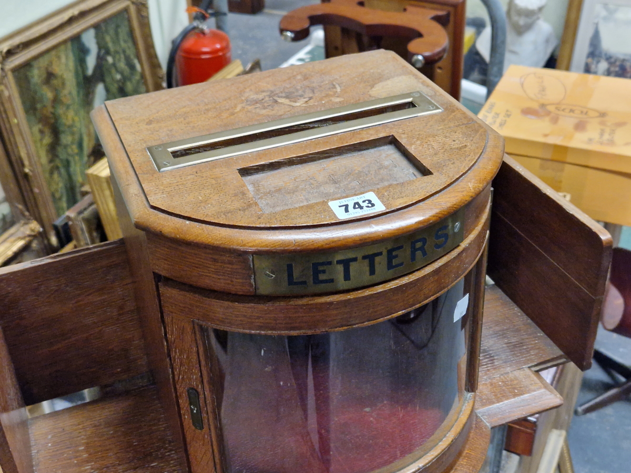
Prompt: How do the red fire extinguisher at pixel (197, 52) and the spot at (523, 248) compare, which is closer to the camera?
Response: the spot at (523, 248)

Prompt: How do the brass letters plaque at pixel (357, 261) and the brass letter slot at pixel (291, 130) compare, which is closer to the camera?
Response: the brass letters plaque

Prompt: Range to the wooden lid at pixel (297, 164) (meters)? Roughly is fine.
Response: roughly 0.84 meters

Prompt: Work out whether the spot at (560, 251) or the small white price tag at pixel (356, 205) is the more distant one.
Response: the spot at (560, 251)

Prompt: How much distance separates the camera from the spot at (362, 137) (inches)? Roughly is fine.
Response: roughly 34 inches

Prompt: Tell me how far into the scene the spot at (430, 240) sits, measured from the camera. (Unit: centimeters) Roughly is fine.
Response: roughly 78 centimeters

